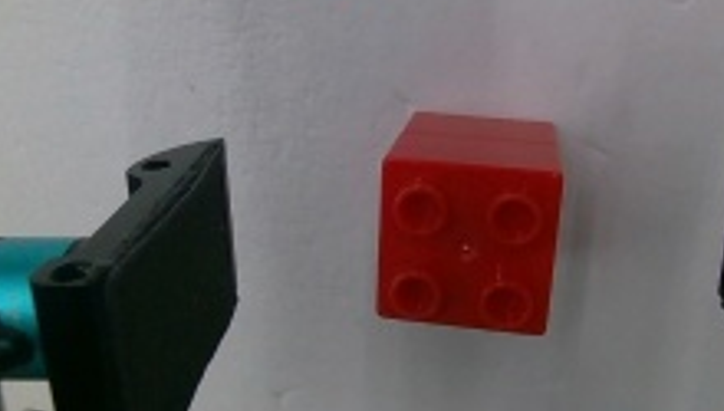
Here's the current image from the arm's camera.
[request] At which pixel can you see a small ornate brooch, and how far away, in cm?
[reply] I can't spot any small ornate brooch.
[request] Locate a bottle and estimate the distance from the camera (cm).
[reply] I can't answer that: there isn't a bottle in the photo.
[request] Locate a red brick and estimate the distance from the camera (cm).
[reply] (468, 218), 11.8 centimeters
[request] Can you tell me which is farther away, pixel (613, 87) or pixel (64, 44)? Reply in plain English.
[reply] Between pixel (613, 87) and pixel (64, 44), the object deeper in the scene is pixel (64, 44).
